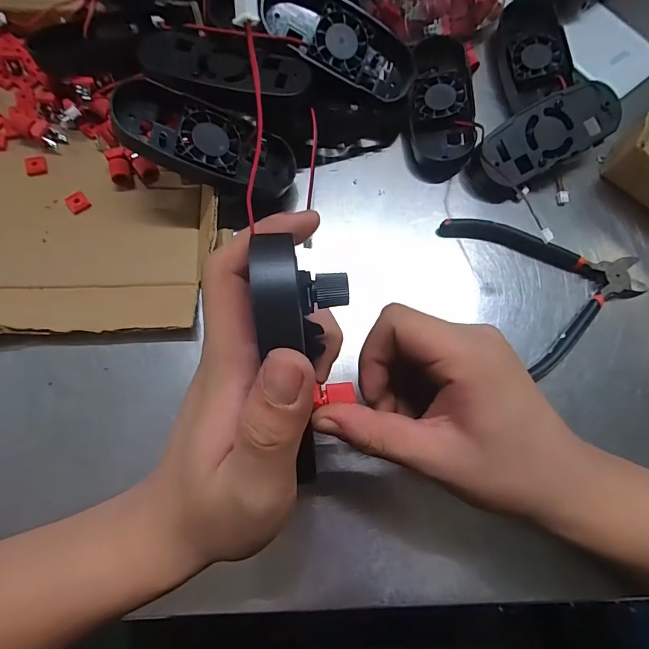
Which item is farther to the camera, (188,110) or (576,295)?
(576,295)

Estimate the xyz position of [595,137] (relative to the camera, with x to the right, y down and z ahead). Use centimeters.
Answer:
(20.4, -14.1, 29.5)

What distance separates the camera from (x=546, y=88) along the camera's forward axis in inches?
12.74

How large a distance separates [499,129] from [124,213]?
282 millimetres

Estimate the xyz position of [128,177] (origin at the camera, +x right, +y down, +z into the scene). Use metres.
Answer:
(-0.141, -0.106, 0.281)

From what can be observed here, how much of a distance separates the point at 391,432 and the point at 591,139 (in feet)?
0.926

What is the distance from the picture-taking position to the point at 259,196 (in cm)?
28.3

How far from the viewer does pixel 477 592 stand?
23.0cm

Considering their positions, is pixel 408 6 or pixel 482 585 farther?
pixel 408 6

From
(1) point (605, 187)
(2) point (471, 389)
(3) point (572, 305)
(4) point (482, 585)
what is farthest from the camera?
(1) point (605, 187)

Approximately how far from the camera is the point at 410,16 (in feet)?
1.028

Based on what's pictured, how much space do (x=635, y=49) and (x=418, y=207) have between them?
0.828ft

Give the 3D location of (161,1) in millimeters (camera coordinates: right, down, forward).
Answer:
(-127, -252, 305)

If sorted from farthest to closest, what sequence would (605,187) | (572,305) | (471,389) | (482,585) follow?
(605,187) → (572,305) → (482,585) → (471,389)

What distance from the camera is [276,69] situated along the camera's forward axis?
26.6 cm

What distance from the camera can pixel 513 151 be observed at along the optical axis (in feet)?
0.952

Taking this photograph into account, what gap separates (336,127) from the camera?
0.304 metres

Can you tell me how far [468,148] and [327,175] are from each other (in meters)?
0.109

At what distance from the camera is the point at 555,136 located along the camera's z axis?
292 mm

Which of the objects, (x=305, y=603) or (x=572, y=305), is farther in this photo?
(x=572, y=305)

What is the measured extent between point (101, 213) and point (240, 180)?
10.7cm

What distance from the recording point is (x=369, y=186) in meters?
0.301

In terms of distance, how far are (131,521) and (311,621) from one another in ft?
1.503
